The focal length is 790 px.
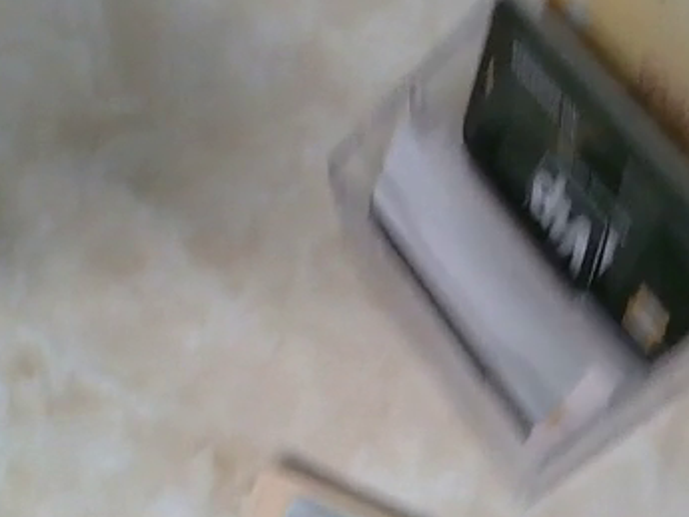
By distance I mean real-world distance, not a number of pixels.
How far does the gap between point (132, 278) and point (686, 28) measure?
0.210 meters

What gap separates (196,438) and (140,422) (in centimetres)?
2.4

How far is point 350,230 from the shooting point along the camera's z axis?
27.0cm

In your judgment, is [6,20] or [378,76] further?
[6,20]

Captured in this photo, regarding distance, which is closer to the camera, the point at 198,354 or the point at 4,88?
the point at 198,354

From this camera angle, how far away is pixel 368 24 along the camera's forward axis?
0.288 m

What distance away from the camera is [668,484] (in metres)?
0.209

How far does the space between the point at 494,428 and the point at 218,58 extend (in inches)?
6.90

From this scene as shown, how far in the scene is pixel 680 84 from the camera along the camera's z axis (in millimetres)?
178

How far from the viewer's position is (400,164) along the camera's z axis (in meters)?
0.222

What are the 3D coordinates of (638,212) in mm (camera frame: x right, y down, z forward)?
(69, -11, 178)

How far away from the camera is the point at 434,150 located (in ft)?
0.690

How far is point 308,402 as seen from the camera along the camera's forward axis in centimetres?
26.1

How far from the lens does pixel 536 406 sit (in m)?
0.200

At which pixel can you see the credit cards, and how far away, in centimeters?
[606,224], 18.8 centimeters

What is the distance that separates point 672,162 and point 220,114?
0.183m

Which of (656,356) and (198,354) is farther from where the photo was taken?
(198,354)

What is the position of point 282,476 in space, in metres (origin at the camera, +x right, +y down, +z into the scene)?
(-0.020, 0.070, 0.255)
